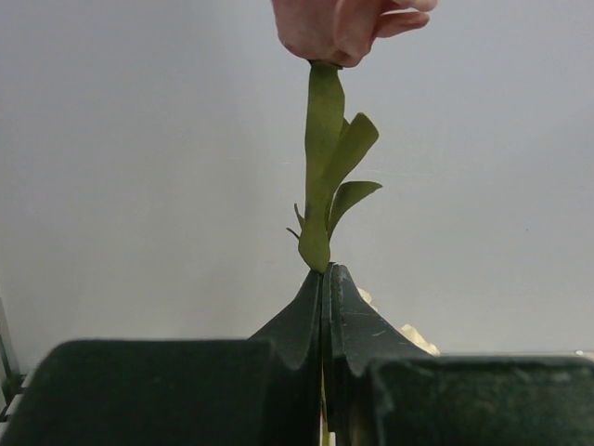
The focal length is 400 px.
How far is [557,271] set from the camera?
1.517 feet

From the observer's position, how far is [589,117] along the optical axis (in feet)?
1.22

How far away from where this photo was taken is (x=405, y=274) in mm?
439

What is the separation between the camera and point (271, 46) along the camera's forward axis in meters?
0.32

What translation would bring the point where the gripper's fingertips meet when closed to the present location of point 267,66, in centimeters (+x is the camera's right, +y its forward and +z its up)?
(-3.5, 17.3, 14.4)

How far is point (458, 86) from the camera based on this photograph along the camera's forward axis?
1.129 ft

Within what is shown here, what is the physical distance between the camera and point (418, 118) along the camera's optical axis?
35.5 cm

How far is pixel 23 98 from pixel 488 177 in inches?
16.14

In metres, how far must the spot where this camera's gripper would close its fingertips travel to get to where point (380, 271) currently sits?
0.30

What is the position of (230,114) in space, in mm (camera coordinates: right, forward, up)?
(-54, 337, 90)

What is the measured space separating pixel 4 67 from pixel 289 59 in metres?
0.21

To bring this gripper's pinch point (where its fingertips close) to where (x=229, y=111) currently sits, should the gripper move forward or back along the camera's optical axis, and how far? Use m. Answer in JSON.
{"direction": "forward", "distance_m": 0.187}

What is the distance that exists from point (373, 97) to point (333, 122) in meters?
0.24

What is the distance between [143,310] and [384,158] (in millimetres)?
286

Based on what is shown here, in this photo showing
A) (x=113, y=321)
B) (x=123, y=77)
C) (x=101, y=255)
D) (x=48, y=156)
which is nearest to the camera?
(x=123, y=77)

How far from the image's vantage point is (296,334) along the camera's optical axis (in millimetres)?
85

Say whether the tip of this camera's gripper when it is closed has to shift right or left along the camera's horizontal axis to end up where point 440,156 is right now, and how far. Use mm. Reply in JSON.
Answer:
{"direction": "right", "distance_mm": 126}

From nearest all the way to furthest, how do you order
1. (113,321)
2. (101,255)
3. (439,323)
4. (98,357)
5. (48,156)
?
1. (98,357)
2. (48,156)
3. (101,255)
4. (113,321)
5. (439,323)

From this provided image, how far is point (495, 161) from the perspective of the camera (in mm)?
384

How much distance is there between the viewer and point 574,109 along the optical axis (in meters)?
0.36

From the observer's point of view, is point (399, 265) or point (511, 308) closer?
point (399, 265)

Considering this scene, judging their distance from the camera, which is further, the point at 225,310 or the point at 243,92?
the point at 225,310

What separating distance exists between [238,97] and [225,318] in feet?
0.76

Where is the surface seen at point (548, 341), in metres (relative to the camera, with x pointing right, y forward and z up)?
(0.342, 0.517, -0.162)

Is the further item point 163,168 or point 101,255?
point 101,255

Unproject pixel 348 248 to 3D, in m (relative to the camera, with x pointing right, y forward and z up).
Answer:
(0.054, 0.415, -0.026)

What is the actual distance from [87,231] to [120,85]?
137 mm
